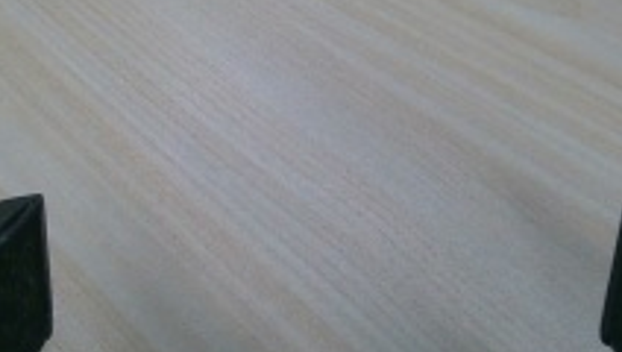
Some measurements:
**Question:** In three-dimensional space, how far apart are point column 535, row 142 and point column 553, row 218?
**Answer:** 1.9 cm

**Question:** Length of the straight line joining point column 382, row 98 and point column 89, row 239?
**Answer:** 7.6 cm

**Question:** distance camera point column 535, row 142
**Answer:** 15.0 cm

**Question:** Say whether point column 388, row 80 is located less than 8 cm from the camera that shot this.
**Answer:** No

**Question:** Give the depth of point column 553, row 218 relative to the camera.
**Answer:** 14.1 cm

